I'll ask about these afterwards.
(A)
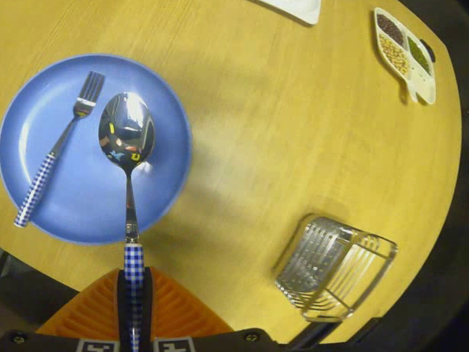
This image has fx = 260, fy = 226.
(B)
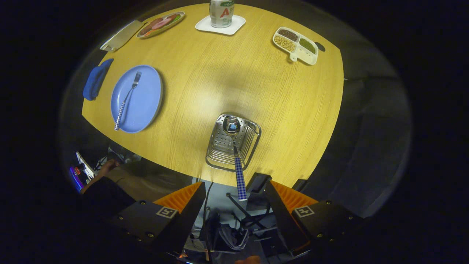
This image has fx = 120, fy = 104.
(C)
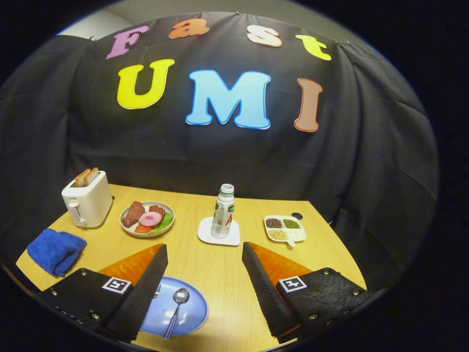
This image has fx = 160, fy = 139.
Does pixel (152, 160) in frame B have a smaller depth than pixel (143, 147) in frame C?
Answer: yes
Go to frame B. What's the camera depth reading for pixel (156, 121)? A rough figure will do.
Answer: approximately 11 inches
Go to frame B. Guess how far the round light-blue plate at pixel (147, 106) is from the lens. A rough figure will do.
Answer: approximately 10 inches
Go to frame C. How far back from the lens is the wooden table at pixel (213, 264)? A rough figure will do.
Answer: approximately 15 inches
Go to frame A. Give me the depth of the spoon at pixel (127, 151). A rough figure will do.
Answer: approximately 7 inches
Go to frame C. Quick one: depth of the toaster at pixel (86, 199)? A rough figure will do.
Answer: approximately 13 inches
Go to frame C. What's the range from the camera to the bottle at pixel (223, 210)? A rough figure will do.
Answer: approximately 17 inches
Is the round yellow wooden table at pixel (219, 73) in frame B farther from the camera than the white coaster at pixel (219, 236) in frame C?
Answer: no
